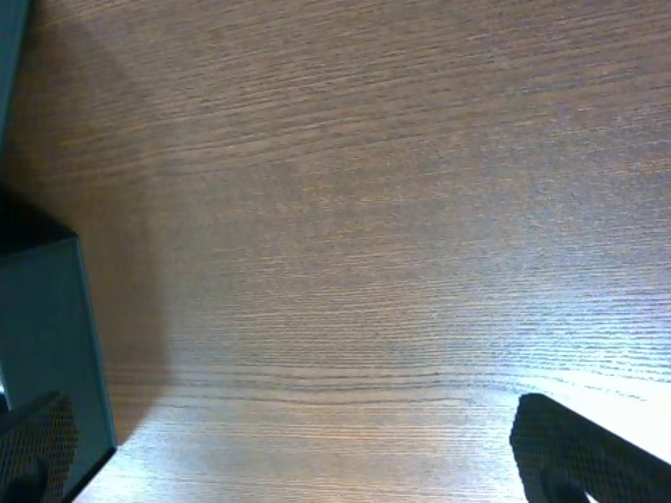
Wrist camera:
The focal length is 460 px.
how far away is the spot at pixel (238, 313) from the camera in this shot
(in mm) around 305 millimetres
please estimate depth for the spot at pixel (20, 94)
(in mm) around 286 millimetres
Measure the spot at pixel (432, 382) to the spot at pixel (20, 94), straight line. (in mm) around 334 millimetres
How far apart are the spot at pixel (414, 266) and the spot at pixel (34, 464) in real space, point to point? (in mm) around 229 millimetres
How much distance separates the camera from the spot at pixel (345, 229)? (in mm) around 280 millimetres
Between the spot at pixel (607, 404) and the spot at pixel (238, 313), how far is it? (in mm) around 235 millimetres
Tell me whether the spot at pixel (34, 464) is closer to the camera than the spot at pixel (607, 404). yes
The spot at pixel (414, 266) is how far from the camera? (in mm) around 280 millimetres
